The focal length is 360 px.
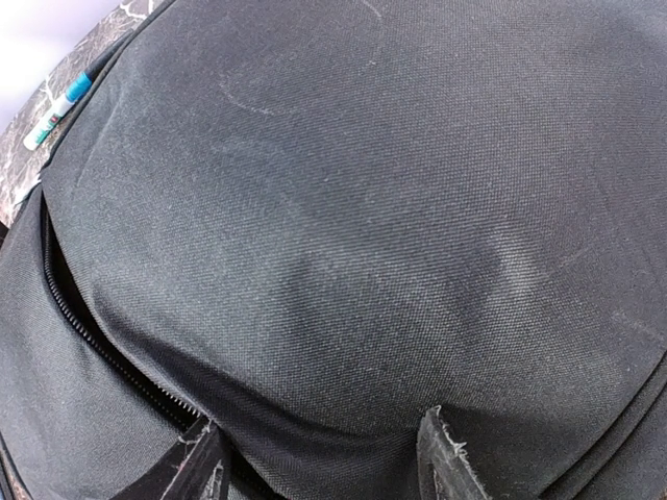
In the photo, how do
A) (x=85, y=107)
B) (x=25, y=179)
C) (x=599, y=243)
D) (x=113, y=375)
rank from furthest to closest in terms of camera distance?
(x=25, y=179), (x=85, y=107), (x=113, y=375), (x=599, y=243)

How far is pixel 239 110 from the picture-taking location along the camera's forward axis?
0.109m

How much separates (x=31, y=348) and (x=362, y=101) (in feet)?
0.535

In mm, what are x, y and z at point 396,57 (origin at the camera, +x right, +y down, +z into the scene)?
(24, -63, 103)

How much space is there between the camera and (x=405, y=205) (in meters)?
0.093

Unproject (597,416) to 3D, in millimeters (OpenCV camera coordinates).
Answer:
(80, 48, 75)

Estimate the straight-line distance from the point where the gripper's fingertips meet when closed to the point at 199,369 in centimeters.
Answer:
4.1

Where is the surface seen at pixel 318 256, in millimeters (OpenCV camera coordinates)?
(-1, 2, 94)

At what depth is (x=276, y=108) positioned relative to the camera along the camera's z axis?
107 mm

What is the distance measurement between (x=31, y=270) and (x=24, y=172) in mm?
336

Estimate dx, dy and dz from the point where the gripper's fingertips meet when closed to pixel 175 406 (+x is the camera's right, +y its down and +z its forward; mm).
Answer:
(-48, -2, 7)

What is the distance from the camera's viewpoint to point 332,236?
9.4cm

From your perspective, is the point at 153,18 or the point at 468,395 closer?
the point at 468,395

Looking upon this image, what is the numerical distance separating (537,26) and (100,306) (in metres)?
0.184

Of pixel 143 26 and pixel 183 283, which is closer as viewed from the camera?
pixel 183 283

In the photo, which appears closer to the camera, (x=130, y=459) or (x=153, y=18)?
(x=130, y=459)

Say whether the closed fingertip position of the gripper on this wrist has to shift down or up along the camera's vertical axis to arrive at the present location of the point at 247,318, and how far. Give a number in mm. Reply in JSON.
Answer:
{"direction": "up", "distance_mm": 34}

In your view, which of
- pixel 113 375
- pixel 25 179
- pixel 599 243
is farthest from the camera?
pixel 25 179

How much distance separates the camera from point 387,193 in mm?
95

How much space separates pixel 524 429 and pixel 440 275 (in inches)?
2.04

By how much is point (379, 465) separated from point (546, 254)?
74mm

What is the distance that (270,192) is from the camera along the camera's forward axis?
10.0 cm

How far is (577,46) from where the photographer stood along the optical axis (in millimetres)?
93

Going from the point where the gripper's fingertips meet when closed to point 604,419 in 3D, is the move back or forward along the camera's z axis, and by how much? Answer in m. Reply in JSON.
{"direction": "back", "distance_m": 0.019}

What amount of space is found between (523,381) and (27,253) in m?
0.191

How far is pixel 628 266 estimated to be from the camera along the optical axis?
79mm

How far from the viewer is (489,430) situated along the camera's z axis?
83 millimetres
